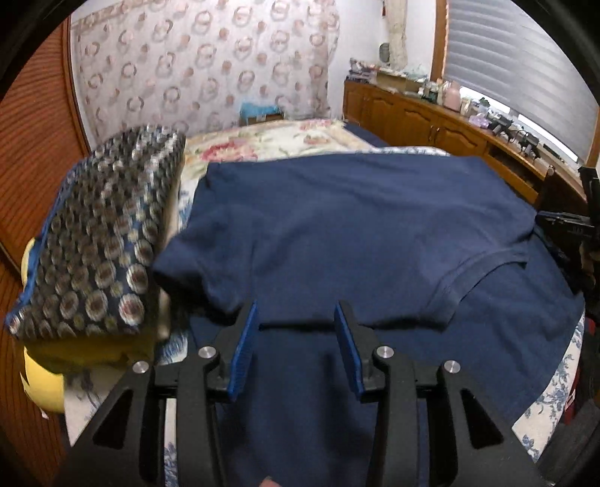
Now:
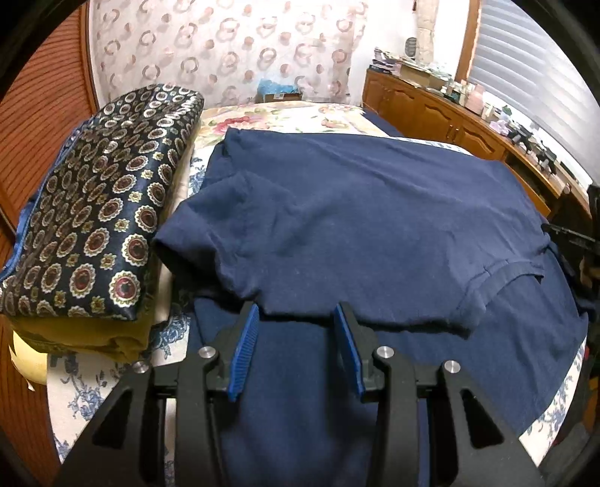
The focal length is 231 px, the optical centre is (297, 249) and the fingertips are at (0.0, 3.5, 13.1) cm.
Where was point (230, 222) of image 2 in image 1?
[214, 250]
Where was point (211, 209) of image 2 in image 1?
[197, 241]
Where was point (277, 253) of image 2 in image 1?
[257, 273]
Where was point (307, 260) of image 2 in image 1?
[285, 277]
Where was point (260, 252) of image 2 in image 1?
[242, 273]
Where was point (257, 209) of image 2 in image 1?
[238, 236]
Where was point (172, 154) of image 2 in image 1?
[160, 195]
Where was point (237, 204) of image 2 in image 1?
[220, 234]
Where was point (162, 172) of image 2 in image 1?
[153, 211]
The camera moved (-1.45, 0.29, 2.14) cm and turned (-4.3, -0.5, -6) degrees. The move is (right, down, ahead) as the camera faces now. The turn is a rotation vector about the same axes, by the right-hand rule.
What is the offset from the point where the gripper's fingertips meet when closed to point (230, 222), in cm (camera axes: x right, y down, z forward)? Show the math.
Match in image 1: (214, 250)
Lens distortion: too large to triangulate
Estimated depth ≈ 14.5 cm
Right of the camera ≈ -4.4 cm
Down from the camera ≈ -1.7 cm
From the fingertips = (right, down, depth) - fingertips = (-4.4, -1.7, 14.5) - (0.0, 3.5, 13.1) = (-4.4, -5.2, 1.4) cm
If I closed now, would that point be between the fingertips? no
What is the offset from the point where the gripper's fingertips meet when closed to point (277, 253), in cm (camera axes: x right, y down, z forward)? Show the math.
Match in image 1: (257, 273)
Lens distortion: small
Corrected for the turn = (257, 273) rotated by (4.3, 0.5, 6) degrees = (258, 251)
Shift in x = 258 - 277 = -19 px
Pixels from centre = 258 - 297 = -39 px
Depth = (focal length × move right - pixels from centre × move ahead) / shift = (231 × (-1.45) - (-39) × 2.14) / (-19) = (-334.95 - (-83.46)) / (-19) = -251.49 / (-19) = 13.2 cm
Right of the camera = (x - centre x) × depth / focal length = (277 - 297) × 13.2 / 231 = -1.1 cm
Down from the camera = (y - centre y) × depth / focal length = (253 - 249) × 13.2 / 231 = 0.2 cm
From the fingertips = (right, down, depth) - fingertips = (-1.1, 0.2, 13.2) - (0.0, 3.5, 13.1) = (-1.1, -3.3, 0.1) cm
If I closed now, would that point be between the fingertips? no
